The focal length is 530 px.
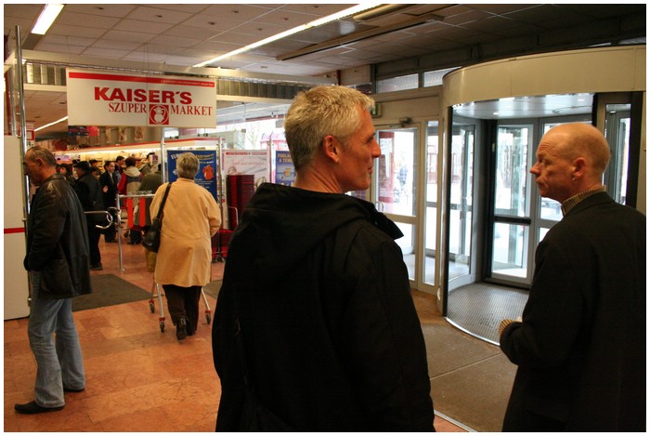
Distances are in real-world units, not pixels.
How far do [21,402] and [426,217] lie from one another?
4.69 m

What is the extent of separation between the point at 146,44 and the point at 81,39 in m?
0.96

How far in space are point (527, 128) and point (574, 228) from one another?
5379 mm

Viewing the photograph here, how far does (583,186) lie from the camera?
1.72 meters

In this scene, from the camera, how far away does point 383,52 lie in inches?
374

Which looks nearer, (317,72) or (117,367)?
(117,367)

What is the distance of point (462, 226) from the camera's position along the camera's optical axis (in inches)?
262

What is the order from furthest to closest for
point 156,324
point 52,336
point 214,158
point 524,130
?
point 214,158, point 524,130, point 156,324, point 52,336

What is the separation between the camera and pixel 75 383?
12.1ft

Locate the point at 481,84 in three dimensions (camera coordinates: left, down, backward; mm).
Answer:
(-1369, -1170, -4676)

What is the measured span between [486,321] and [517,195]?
202cm

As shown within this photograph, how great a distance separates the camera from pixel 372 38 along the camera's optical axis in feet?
27.4

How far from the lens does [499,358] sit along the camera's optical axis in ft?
14.7

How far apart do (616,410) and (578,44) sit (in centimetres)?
701

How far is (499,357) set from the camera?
4504mm

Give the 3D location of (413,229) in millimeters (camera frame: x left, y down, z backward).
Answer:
(-1183, 149, -7125)

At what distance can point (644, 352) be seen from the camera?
5.45 ft

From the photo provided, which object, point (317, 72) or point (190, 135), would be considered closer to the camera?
point (317, 72)

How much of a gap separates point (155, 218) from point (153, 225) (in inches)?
2.6

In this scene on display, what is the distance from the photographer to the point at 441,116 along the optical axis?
5910mm

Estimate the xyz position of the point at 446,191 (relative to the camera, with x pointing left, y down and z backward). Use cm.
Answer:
(-124, -27, -546)

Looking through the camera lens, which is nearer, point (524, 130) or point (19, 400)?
point (19, 400)

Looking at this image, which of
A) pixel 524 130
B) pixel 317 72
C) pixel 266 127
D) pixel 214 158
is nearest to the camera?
pixel 524 130
